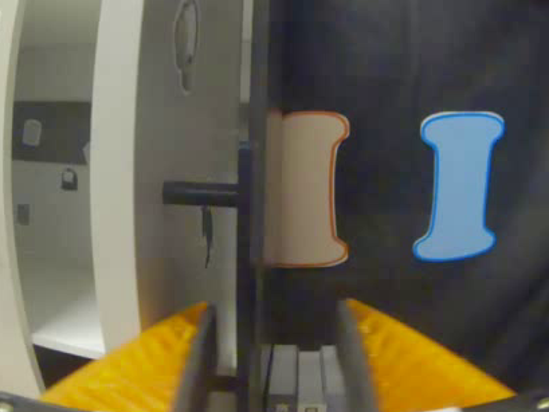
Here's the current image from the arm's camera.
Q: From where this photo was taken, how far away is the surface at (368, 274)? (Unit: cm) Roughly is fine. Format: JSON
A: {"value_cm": 75}
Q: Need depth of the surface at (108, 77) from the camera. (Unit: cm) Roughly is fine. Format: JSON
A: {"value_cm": 12}
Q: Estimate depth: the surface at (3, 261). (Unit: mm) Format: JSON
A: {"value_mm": 307}
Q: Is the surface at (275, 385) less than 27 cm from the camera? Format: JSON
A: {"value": false}
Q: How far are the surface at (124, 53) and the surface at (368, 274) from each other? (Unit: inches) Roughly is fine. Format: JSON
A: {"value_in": 27}
